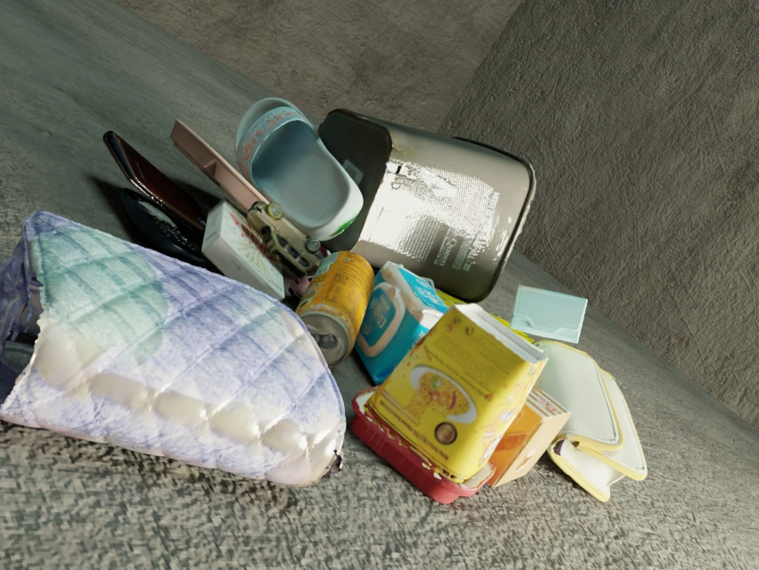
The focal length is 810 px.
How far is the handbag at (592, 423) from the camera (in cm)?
86.2
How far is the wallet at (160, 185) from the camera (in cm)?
80.8
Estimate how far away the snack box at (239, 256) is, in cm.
80.0
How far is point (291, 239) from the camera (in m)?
0.788
